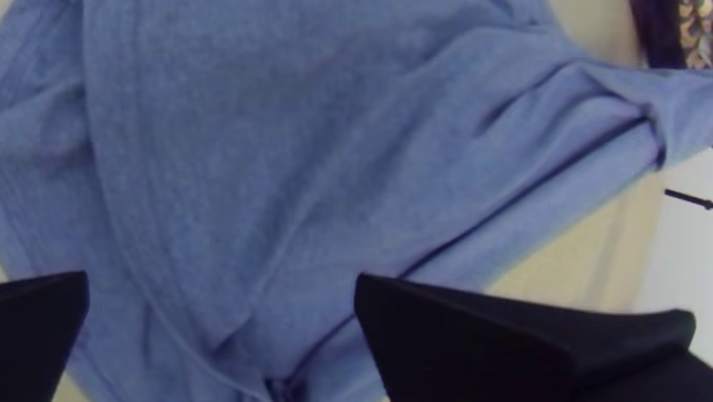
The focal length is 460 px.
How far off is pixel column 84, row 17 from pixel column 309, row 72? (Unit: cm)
Around 10.8cm
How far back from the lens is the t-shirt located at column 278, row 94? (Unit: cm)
Around 20.9cm
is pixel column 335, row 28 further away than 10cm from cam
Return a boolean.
True
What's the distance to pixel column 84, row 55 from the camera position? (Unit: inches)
Around 6.0in
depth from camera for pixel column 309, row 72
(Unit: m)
Around 0.215m
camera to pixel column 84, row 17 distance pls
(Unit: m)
Around 0.145m
